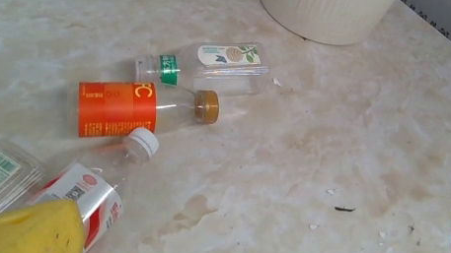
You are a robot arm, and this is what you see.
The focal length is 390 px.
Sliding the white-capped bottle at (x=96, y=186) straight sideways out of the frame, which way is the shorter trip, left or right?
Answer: left
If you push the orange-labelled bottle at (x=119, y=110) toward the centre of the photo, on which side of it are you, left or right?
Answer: left
